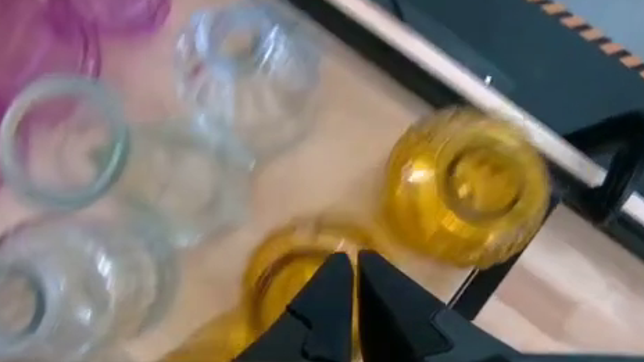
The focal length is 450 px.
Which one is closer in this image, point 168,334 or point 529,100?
point 168,334

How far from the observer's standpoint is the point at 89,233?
0.560ft

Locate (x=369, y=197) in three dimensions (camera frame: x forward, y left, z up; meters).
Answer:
(0.241, -0.025, -0.009)

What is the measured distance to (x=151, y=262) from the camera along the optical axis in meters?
0.237

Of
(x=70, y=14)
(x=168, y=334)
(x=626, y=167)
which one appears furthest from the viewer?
(x=626, y=167)

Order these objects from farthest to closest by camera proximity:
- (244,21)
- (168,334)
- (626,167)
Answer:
(626,167)
(168,334)
(244,21)

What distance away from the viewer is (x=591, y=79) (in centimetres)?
125.4

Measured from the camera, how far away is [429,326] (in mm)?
67

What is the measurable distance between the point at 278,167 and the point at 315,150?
22 mm

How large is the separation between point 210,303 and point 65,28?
0.154 meters

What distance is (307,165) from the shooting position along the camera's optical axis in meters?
0.243

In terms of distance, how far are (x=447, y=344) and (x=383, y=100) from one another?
0.648 ft

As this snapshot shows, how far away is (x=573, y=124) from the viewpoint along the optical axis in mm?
1231

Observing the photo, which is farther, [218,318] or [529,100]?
[529,100]

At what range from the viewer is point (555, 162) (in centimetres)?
38.2

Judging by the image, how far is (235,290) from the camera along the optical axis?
23.6 cm

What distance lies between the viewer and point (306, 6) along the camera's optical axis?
40.2 centimetres

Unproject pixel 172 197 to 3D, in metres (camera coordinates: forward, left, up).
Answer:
(0.242, 0.081, -0.009)

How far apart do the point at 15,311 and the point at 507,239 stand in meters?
0.166

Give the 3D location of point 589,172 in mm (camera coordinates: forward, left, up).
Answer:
(379, -222, 7)

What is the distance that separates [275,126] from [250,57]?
0.040 meters

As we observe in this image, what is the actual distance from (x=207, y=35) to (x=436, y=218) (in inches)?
4.23

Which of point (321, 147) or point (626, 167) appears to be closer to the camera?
point (321, 147)
